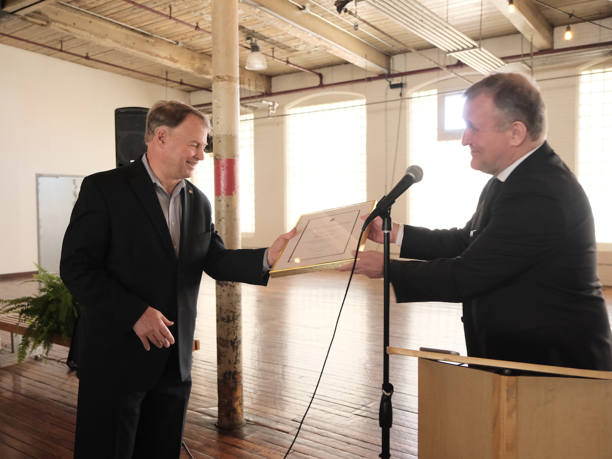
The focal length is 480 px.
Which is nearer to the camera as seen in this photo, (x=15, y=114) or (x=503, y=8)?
(x=503, y=8)

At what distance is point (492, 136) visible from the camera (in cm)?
165

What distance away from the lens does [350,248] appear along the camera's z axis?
179 centimetres

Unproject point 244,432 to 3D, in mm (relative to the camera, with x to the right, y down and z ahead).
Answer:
(-406, 1336, 3188)

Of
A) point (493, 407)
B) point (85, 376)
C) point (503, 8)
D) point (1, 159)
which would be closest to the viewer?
point (493, 407)

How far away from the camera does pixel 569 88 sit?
8.60 meters

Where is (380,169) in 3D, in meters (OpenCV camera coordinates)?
(1.68, -1.34, 10.84)

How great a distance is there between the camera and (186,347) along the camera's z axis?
1971mm

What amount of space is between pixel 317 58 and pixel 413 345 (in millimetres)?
7803

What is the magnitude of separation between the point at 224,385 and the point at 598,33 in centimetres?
879

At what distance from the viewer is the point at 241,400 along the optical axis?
3.29m

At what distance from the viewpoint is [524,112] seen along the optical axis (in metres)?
1.61

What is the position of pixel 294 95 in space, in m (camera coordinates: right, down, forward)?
(-0.29, -3.41, 12.24)

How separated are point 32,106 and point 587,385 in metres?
11.6

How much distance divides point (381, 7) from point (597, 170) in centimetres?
538

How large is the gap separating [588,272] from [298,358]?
140 inches

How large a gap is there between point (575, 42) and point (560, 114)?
4.19 ft

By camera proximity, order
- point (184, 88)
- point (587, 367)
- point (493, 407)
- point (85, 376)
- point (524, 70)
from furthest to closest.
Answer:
point (184, 88) > point (524, 70) > point (85, 376) > point (587, 367) > point (493, 407)

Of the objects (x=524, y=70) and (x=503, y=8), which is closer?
(x=503, y=8)

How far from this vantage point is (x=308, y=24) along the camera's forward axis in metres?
7.88

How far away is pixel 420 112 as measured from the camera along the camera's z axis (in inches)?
409

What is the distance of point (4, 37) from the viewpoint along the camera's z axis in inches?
368

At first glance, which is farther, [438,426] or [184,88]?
[184,88]
